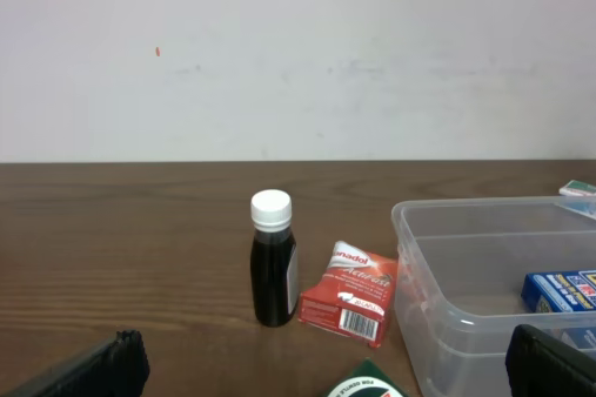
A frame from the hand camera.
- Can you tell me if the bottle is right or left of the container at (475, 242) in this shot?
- Left.
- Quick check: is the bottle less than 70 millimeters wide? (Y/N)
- Y.
